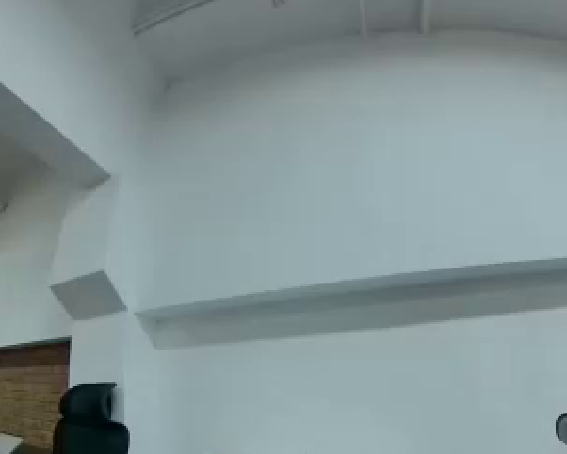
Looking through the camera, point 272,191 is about 48 inches away.
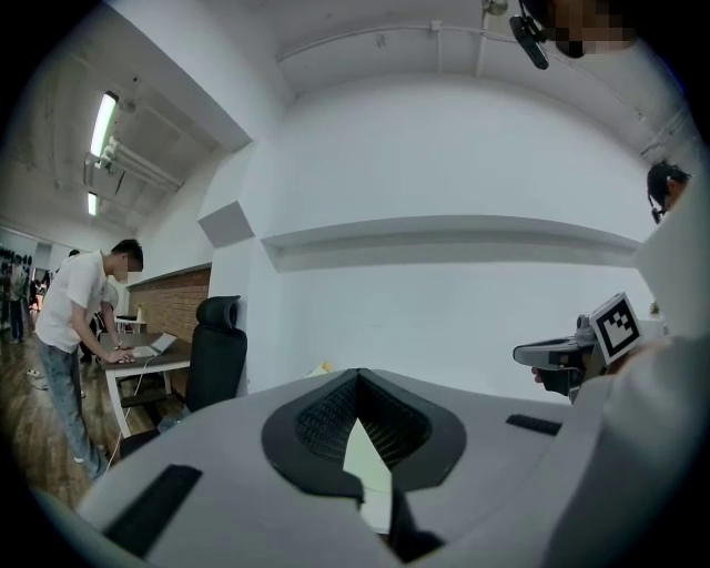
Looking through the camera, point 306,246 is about 36 inches away.
